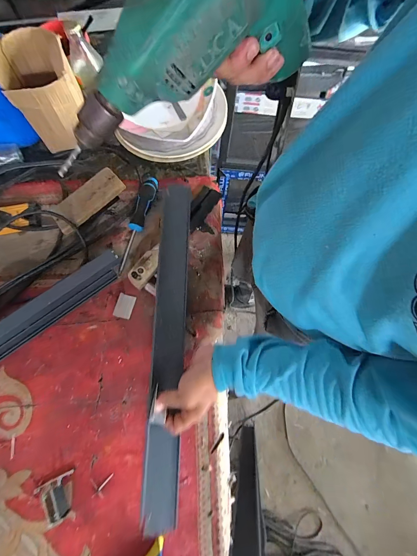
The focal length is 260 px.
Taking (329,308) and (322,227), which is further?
(329,308)

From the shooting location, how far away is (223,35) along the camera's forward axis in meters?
0.171

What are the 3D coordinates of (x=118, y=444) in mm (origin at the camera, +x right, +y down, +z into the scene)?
(-144, 264, 427)

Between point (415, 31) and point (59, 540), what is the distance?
66.3cm

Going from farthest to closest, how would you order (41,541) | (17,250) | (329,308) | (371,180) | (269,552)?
(269,552) > (17,250) > (41,541) > (329,308) > (371,180)

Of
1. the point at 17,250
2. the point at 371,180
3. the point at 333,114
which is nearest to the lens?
the point at 371,180

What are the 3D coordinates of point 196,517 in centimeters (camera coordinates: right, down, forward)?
(-1.8, 35.4, 40.4)

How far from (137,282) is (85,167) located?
0.298m

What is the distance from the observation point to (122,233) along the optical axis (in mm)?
519

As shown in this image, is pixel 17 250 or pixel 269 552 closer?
pixel 17 250

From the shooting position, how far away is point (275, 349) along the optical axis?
0.365 metres

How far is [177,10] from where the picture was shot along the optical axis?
0.153 m

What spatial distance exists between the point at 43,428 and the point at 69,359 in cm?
10.8

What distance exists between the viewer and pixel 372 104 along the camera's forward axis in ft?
0.564

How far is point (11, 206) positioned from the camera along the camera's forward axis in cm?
50.9

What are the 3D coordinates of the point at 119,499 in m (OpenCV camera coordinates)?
(-0.134, 0.331, 0.406)

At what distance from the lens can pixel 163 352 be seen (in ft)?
1.373

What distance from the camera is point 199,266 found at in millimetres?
498

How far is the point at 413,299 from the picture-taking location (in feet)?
0.591

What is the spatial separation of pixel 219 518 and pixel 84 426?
0.247m

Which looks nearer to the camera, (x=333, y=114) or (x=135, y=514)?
(x=333, y=114)

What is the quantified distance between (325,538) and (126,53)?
5.063 feet

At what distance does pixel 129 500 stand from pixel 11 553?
176 millimetres
